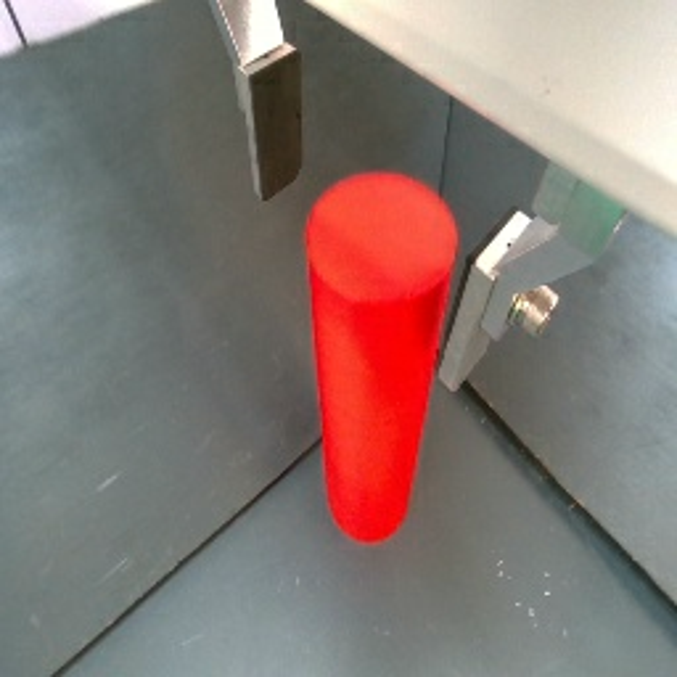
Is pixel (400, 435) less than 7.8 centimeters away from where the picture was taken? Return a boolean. False
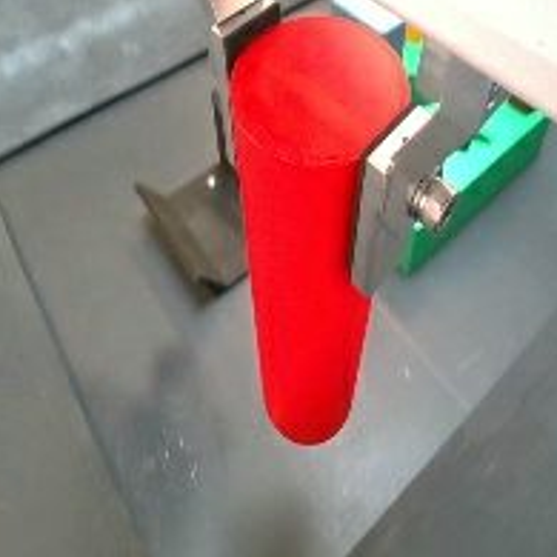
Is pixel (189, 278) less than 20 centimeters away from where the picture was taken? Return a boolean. False
